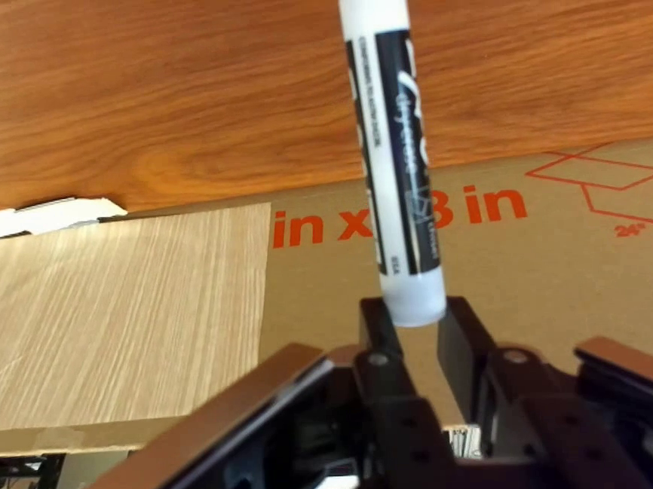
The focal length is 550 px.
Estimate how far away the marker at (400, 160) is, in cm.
14.6
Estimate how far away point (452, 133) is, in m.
0.336
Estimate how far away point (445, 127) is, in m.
0.332
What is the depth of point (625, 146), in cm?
33.9
